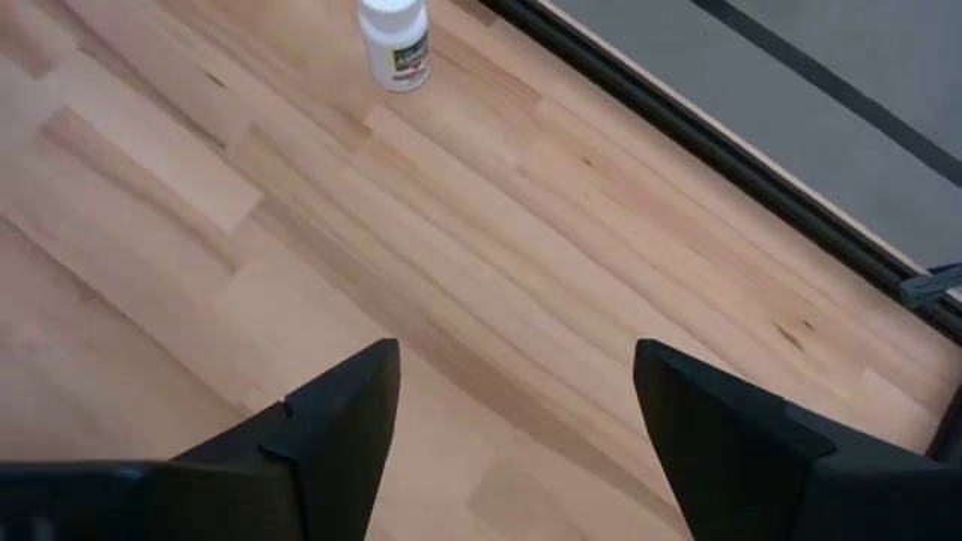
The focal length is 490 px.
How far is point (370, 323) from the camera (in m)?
0.374
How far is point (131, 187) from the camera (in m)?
0.382
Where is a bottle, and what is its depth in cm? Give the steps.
Position in the image: (393, 50)
Edge pixels: (367, 46), (427, 44)
Size in pixels = √((427 - 367)² + (46 - 44)²) = 60 px
Actual size ≈ 4.5 cm
Depth = focal length × actual size / size in pixels = 490 × 4.5 / 60 = 36.8 cm
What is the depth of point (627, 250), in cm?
40.2
